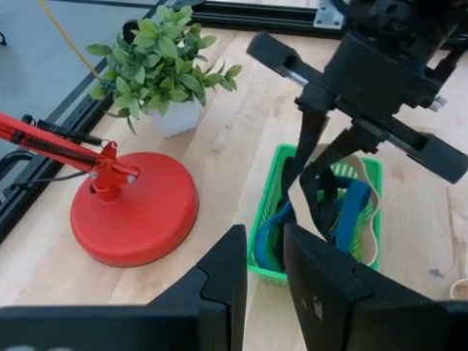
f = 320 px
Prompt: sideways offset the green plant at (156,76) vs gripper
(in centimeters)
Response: Should be 9.6 centimeters left.

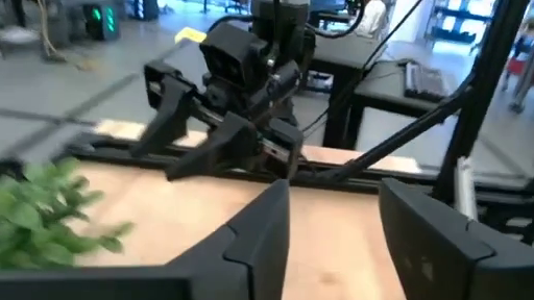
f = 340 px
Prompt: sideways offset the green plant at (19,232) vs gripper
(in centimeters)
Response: Should be 25.6 centimeters left.

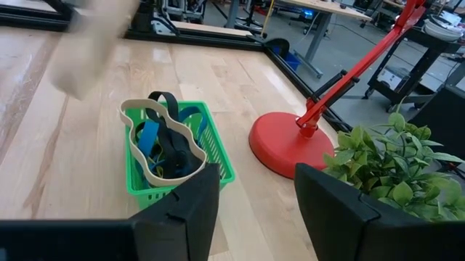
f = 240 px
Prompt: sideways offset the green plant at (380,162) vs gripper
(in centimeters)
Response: Should be 14.1 centimeters right.

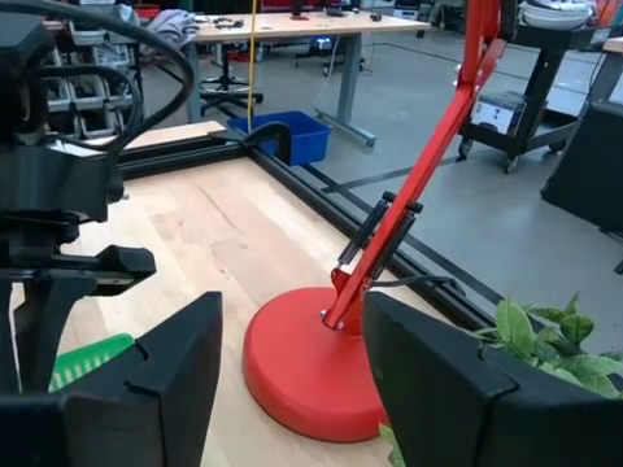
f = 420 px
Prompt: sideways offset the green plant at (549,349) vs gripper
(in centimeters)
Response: Should be 12.5 centimeters right.

